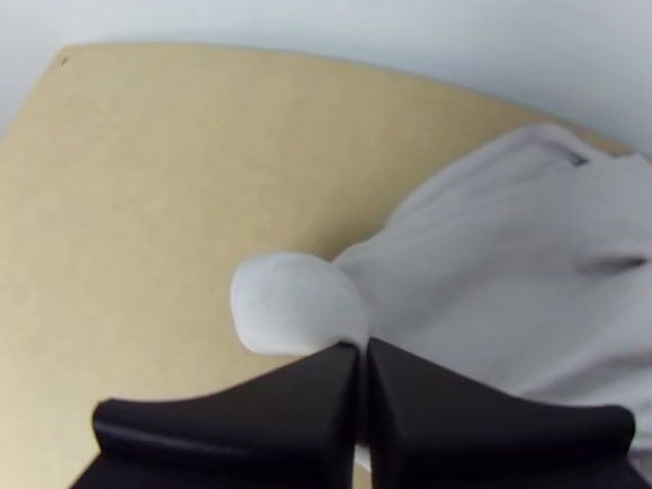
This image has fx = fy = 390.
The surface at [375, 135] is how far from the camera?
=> The depth of the surface at [375, 135] is 12.6 inches.
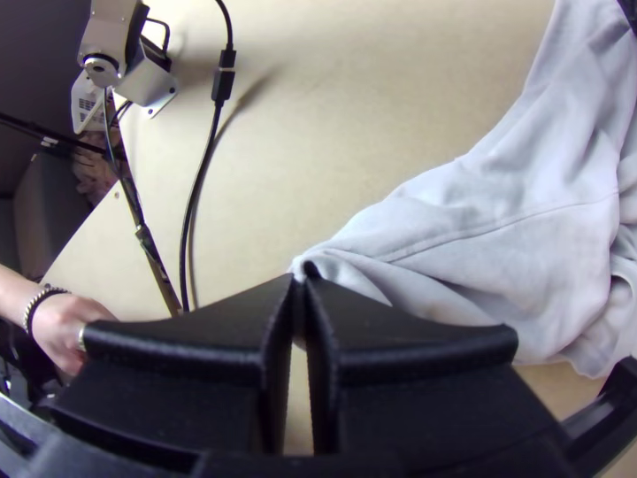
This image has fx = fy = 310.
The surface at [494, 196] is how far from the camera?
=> The depth of the surface at [494, 196] is 7.5 inches.
